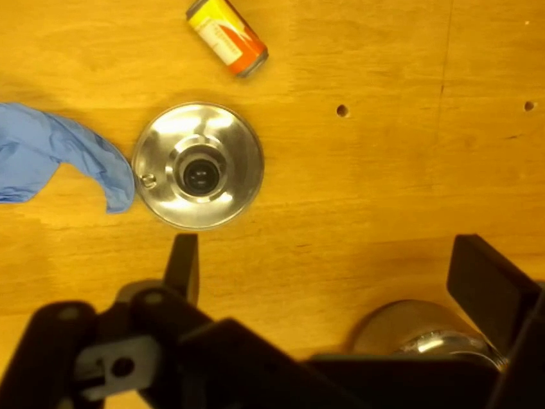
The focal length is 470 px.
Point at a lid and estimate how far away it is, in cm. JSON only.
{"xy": [196, 154], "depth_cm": 32.6}
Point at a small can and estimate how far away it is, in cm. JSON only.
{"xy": [216, 22], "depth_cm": 29.5}
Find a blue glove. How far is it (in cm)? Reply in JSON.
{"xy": [5, 138], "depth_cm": 30.8}
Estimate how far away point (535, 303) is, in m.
0.116
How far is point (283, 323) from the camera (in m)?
0.404
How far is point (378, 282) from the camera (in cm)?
40.9
